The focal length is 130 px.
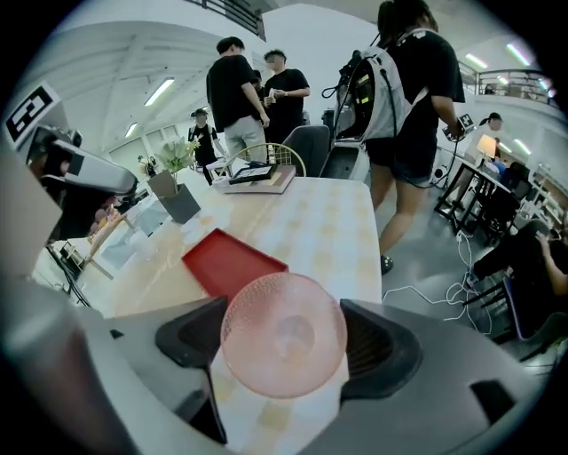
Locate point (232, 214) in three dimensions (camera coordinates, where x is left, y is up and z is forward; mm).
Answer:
(140, 43, 344)

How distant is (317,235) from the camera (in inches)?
9.75

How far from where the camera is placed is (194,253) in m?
0.247

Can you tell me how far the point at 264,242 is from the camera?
0.839 ft

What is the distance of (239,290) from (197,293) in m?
0.079

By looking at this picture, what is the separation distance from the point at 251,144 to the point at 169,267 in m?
1.182

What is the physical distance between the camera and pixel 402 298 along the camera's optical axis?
641 millimetres

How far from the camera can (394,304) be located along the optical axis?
0.629 m

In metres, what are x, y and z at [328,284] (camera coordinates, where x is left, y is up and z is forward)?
(-0.063, -0.076, 0.177)

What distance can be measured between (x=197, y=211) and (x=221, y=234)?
19.9 centimetres

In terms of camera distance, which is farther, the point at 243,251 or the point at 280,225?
the point at 280,225

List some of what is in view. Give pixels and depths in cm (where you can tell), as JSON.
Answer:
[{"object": "pink textured glass cup", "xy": [284, 334]}, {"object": "tray", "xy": [232, 261], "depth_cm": 22.5}]

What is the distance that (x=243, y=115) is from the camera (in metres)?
0.874

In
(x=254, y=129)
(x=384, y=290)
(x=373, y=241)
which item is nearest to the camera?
(x=373, y=241)

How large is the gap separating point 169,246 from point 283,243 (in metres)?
0.303

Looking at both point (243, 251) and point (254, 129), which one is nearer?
point (243, 251)

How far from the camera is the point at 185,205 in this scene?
13.80 inches

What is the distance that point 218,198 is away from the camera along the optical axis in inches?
17.03
